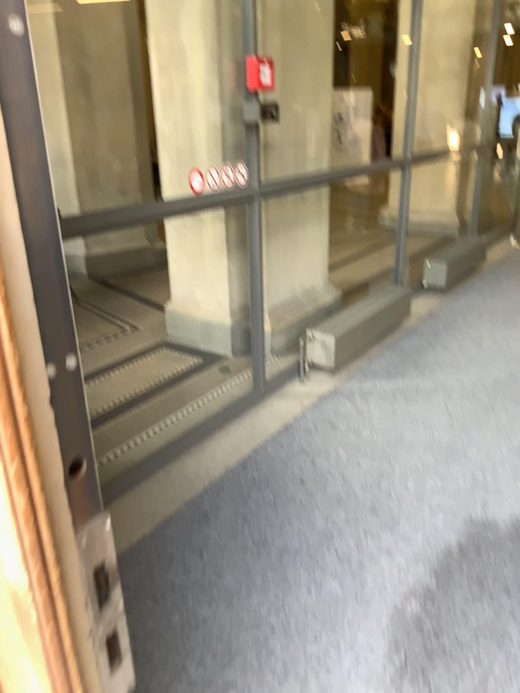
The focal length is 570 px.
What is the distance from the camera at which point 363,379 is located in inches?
137

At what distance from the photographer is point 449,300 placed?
4969 mm

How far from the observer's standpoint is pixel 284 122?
3.62 metres

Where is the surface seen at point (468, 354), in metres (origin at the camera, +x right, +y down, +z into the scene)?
(1.38, 0.07, 3.81)

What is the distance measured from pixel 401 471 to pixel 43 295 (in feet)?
7.80

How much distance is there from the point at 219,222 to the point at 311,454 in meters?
1.71

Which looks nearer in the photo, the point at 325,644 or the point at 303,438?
the point at 325,644

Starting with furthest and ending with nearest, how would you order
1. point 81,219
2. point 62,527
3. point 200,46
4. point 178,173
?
point 178,173, point 200,46, point 81,219, point 62,527

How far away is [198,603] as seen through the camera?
6.23ft

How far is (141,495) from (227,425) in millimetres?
683

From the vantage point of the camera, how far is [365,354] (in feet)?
12.6

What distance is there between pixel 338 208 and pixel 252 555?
10.8 ft

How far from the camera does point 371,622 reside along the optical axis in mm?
1811

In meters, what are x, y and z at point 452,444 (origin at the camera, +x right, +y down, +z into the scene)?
(0.92, 0.48, 2.78)

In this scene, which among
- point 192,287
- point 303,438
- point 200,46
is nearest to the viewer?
point 303,438

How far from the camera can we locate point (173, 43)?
3.40 meters

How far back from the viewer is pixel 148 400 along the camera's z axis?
3309 millimetres

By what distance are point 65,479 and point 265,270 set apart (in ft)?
11.1

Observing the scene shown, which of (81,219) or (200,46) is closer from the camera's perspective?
(81,219)

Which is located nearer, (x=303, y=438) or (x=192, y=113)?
(x=303, y=438)

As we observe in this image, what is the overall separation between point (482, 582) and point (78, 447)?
188 cm

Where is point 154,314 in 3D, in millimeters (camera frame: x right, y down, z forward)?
(-900, -257, 4848)

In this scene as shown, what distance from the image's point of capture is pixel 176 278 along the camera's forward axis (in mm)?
3979
